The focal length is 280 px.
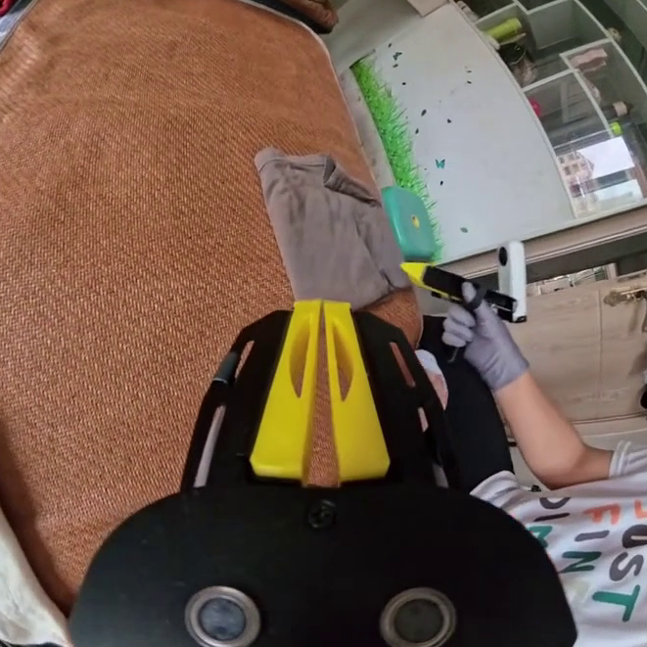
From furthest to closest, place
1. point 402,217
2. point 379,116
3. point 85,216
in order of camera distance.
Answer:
point 379,116, point 402,217, point 85,216

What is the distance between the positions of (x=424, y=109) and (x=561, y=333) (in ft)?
7.529

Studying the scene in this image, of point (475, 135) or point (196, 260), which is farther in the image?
point (475, 135)

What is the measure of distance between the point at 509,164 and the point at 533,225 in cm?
52.9

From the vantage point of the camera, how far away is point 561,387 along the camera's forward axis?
1.685 meters

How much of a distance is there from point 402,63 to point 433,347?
3.004 metres

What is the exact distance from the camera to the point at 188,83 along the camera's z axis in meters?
0.464

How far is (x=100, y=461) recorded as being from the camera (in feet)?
1.020

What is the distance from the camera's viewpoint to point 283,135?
2.100 feet

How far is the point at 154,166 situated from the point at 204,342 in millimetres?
356

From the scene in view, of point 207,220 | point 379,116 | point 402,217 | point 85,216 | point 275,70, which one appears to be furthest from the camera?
point 379,116

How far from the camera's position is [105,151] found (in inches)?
13.81

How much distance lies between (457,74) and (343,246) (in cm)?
253.0

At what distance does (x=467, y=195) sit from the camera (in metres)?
2.017

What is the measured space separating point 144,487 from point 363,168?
1041 millimetres

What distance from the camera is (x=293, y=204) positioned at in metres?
0.603

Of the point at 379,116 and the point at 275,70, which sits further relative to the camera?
the point at 379,116

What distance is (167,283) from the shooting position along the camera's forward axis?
42.9 cm

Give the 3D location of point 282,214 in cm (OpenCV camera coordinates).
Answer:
(-9.2, -24.2, 58.1)

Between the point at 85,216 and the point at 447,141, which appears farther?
the point at 447,141

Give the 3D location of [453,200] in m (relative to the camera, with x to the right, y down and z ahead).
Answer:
(1.160, -1.076, 2.119)

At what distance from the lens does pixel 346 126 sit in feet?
2.770

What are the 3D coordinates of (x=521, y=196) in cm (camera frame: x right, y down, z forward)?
(157.4, -97.9, 169.1)
